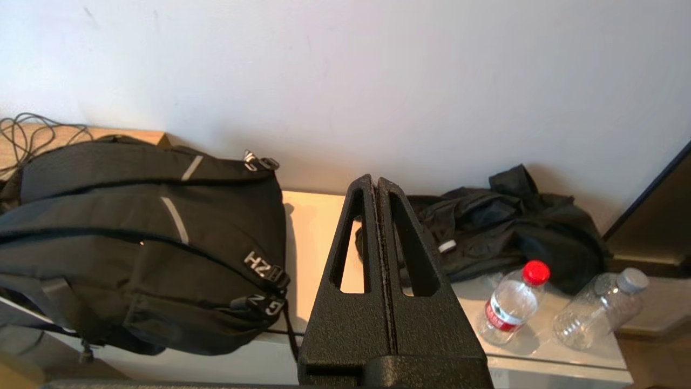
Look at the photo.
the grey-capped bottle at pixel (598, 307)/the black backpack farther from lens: the grey-capped bottle
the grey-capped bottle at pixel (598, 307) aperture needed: 81 mm
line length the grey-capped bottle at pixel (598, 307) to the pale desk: 525 mm
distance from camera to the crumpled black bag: 616 mm
